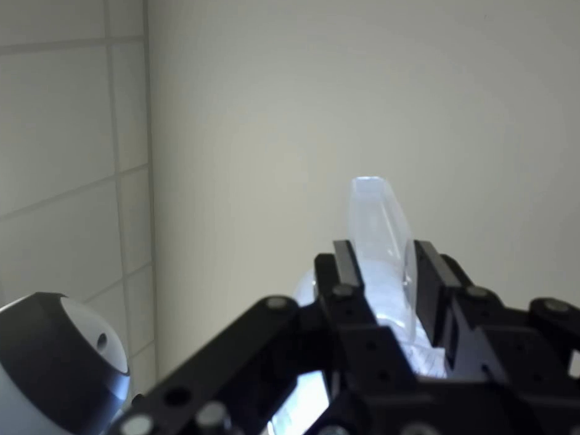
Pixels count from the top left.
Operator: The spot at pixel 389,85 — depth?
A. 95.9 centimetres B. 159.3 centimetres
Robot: B. 159.3 centimetres
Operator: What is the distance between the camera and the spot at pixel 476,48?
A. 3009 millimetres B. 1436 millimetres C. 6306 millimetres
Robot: B. 1436 millimetres
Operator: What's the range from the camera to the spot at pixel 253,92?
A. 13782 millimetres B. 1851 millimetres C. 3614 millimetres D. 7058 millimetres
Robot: B. 1851 millimetres
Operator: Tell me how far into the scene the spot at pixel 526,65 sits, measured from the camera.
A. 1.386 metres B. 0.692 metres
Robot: A. 1.386 metres
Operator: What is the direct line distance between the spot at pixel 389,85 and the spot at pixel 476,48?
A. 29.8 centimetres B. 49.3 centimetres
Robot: A. 29.8 centimetres
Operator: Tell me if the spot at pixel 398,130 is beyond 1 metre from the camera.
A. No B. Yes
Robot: B. Yes
